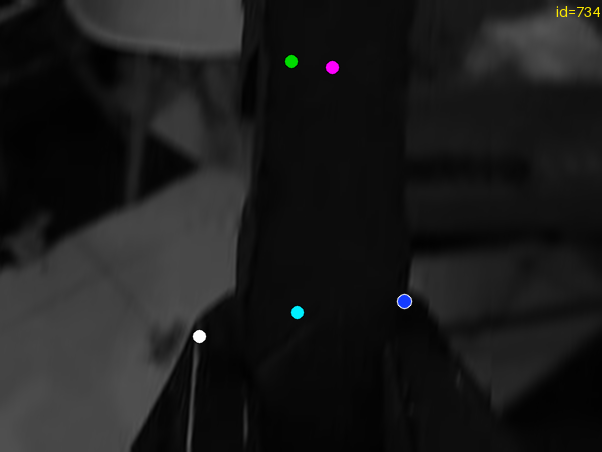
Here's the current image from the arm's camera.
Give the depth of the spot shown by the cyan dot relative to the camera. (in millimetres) 85 mm or so.
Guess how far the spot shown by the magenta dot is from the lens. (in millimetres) Around 88 mm.
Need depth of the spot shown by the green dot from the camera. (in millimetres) Roughly 88 mm from the viewpoint.
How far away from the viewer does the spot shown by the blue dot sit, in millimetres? Somewhere near 91 mm.
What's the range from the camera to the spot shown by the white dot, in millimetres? 100 mm, roughly.
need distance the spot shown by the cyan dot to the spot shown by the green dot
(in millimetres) It's about 28 mm.
